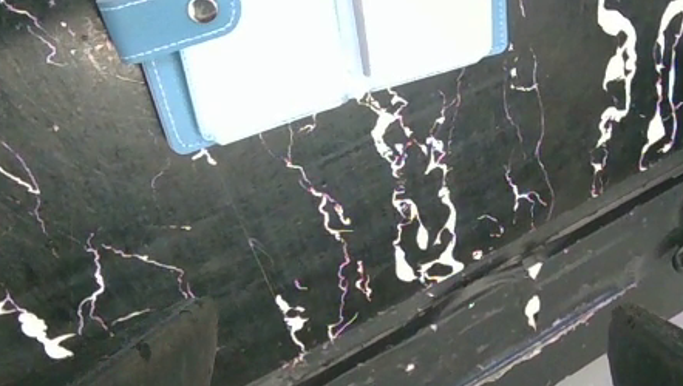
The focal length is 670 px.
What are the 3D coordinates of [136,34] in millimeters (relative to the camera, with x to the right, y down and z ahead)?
(-66, -52, 231)

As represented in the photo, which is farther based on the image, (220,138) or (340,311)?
(340,311)

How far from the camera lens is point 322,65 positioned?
0.885 feet

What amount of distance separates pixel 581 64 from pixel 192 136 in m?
0.203

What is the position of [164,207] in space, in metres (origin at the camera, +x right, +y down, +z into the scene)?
(-0.072, 0.007, 0.287)

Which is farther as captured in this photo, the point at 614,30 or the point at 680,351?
the point at 614,30

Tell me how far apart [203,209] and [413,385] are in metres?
0.189

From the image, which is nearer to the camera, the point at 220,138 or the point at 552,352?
the point at 220,138

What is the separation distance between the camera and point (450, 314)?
0.391m

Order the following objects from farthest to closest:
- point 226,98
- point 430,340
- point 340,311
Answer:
point 430,340, point 340,311, point 226,98

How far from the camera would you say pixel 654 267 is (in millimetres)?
455

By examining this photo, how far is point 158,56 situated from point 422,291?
0.654 ft

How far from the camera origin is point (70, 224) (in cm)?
27.4

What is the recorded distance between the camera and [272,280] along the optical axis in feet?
1.068

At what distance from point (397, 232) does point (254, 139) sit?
0.096m

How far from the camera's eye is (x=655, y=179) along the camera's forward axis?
0.412 meters

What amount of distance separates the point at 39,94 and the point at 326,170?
119 millimetres

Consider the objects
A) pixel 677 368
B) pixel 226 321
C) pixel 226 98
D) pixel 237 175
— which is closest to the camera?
pixel 677 368

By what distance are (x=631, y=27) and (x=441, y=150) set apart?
125 millimetres

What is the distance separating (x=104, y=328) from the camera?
30.1cm

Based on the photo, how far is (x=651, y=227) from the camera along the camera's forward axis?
434 mm

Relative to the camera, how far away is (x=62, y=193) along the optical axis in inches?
10.56

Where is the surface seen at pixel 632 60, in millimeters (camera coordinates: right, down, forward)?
(161, -73, 356)
